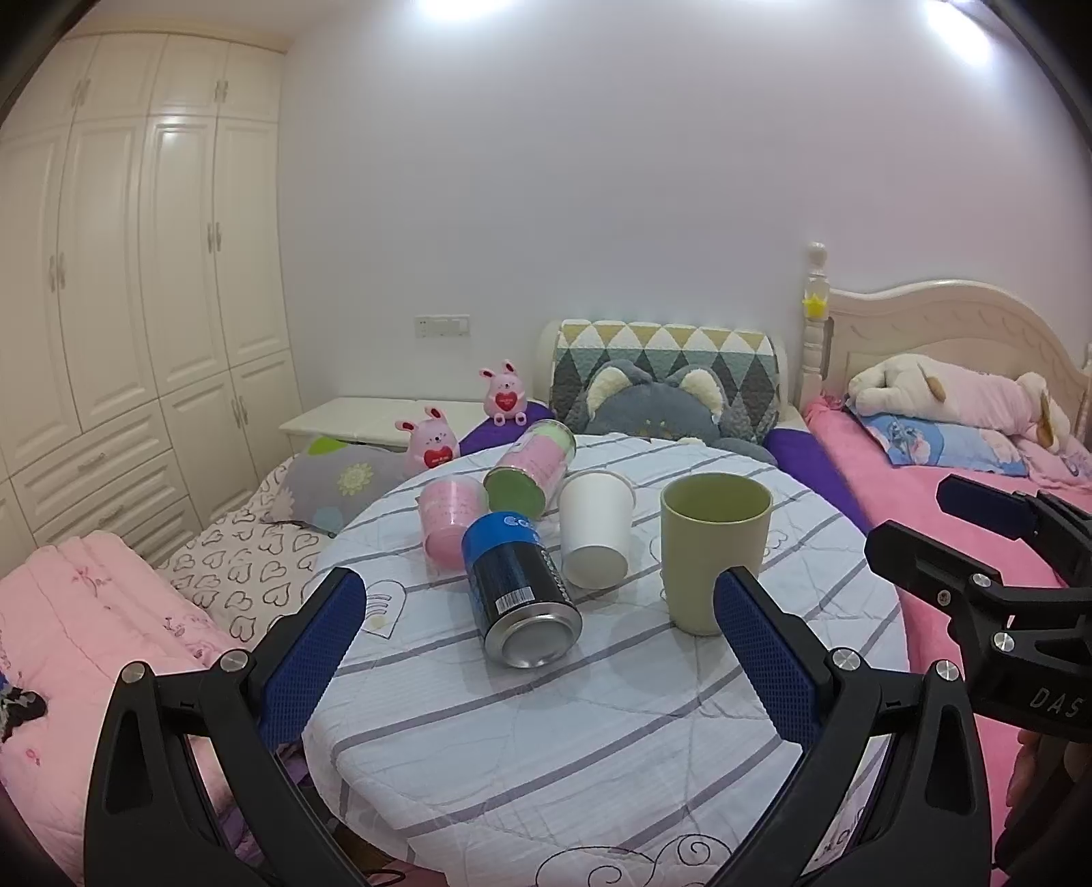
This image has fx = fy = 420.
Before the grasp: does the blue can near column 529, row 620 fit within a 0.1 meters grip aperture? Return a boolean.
true

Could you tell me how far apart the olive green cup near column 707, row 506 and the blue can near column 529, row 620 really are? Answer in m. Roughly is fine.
0.16 meters

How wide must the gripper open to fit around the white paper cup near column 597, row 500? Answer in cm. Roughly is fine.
6 centimeters

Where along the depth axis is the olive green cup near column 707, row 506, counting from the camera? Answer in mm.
294 millimeters

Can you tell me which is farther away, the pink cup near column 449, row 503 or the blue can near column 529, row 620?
the pink cup

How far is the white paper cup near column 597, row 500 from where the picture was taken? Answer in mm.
346 millimeters

